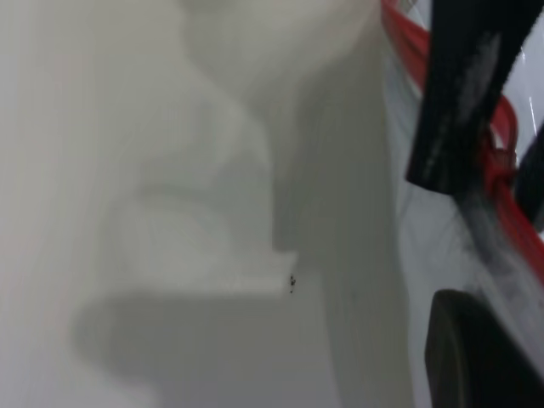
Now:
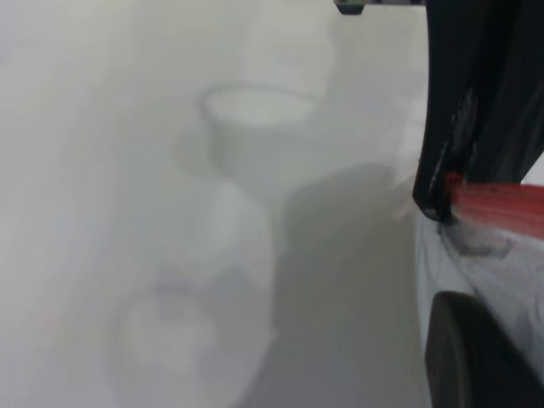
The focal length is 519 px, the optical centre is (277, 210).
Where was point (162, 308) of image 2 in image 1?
[115, 130]
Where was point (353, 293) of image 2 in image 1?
[336, 101]
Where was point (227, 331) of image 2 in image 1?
[193, 152]
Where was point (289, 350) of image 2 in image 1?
[265, 168]
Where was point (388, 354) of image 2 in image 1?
[376, 165]
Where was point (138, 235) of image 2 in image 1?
[74, 45]
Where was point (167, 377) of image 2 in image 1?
[130, 204]
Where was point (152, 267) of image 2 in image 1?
[96, 82]
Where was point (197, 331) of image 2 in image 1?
[159, 154]
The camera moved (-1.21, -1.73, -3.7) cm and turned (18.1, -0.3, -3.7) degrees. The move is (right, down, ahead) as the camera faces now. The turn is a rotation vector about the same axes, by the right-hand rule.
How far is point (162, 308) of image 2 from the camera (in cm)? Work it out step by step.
Same point in image 1: (115, 130)
Lens distortion: small
Without the rotation = (115, 130) rotated by (-18.1, 0.3, 3.7) degrees = (118, 285)
Shift in x = 118 - 162 = -44 px
Pixels from centre = 118 - 277 = -159 px
Depth = (focal length * move right - pixels from centre * move ahead) / shift = (519 * (-1.21) - (-159) * (-3.7)) / (-44) = (-627.99 - 588.3) / (-44) = -1216.29 / (-44) = 27.6 cm
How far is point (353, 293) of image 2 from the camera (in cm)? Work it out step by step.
Same point in image 1: (336, 101)
Lens distortion: small
Without the rotation = (336, 101) rotated by (-18.1, 0.3, 3.7) degrees = (339, 271)
Shift in y = 271 - 293 = -22 px
Pixels from centre = 271 - 210 = 61 px
Depth = (focal length * move down - pixels from centre * move ahead) / shift = (519 * (-1.73) - 61 * (-3.7)) / (-22) = (-897.87 - (-225.7)) / (-22) = -672.17 / (-22) = 30.6 cm
